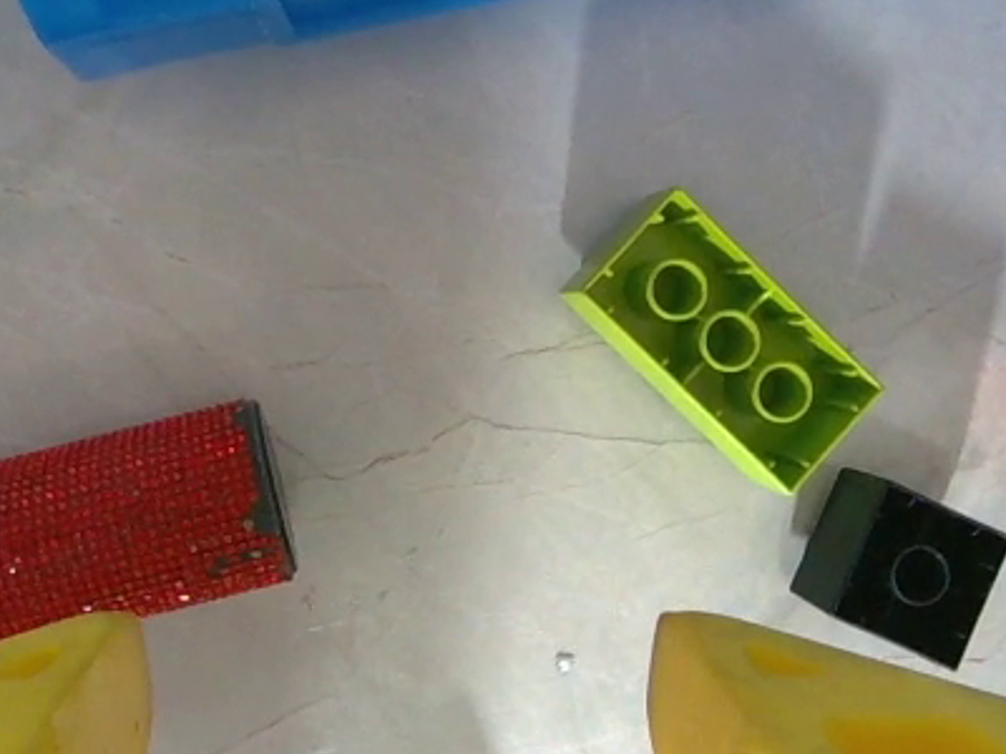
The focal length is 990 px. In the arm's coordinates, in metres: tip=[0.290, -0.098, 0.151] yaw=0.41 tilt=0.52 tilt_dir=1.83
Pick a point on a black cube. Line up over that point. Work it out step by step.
Black cube: at (899, 566)
Where the gripper would land: (344, 484)
Gap right in the picture ≈ 0.118 m
Gap up in the picture ≈ -0.016 m
Picture right, in the arm's axes = (cos(yaw), sin(yaw)) = (cos(0.41), sin(0.41)) = (0.917, 0.399)
Picture up, in the arm's axes = (-sin(yaw), cos(yaw)) = (-0.399, 0.917)
Move = gap right * picture right + gap up * picture up = 0.118 * (0.917, 0.399) + (-0.016) * (-0.399, 0.917) = (0.115, 0.032) m
Target = tip + move = (0.290, -0.098) + (0.115, 0.032) = (0.405, -0.066) m
Length of the move = sqrt(0.115^2 + 0.032^2) = 0.119 m
Lined up already (within 0.02 m)? 0.119 >= 0.02, so no
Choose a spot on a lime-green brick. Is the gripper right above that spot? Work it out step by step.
Lime-green brick: at (682, 302)
Where the gripper would land: (344, 484)
Gap right in the picture ≈ 0.073 m
Gap up in the picture ≈ 0.040 m
Picture right, in the arm's axes = (cos(yaw), sin(yaw)) = (cos(0.41), sin(0.41)) = (0.917, 0.399)
Picture up, in the arm's axes = (-sin(yaw), cos(yaw)) = (-0.399, 0.917)
Move = gap right * picture right + gap up * picture up = 0.073 * (0.917, 0.399) + 0.040 * (-0.399, 0.917) = (0.051, 0.066) m
Target = tip + move = (0.290, -0.098) + (0.051, 0.066) = (0.341, -0.032) m
Length of the move = sqrt(0.051^2 + 0.066^2) = 0.083 m
Lined up (within 0.02 m)? 0.083 >= 0.02, so no
